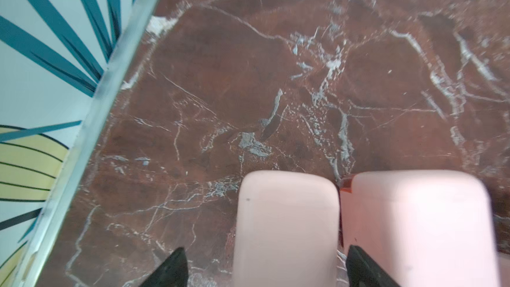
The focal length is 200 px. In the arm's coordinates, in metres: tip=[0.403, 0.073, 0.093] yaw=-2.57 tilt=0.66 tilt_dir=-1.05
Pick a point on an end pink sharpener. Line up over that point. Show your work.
End pink sharpener: pixel (285, 212)
Going straight down, the gripper lands at: (267, 254)
Error right in the picture ≈ 0.009 m
Error up in the picture ≈ 0.018 m
Picture right, in the arm's axes = (cos(yaw), sin(yaw)) = (cos(-2.57), sin(-2.57)) = (-0.841, -0.541)
Picture up, in the arm's axes = (-sin(yaw), cos(yaw)) = (0.541, -0.841)
Move = error right × picture right + error up × picture up = 0.009 × (-0.841, -0.541) + 0.018 × (0.541, -0.841) = (0.002, -0.020) m
Target = tip + move = (0.403, 0.073) + (0.002, -0.020) = (0.405, 0.053) m
Length of the move = √(0.002² + (-0.020)²) = 0.02010 m
Lined up to begin with (within 0.02 m)? 0.02010 ≥ 0.02, so no
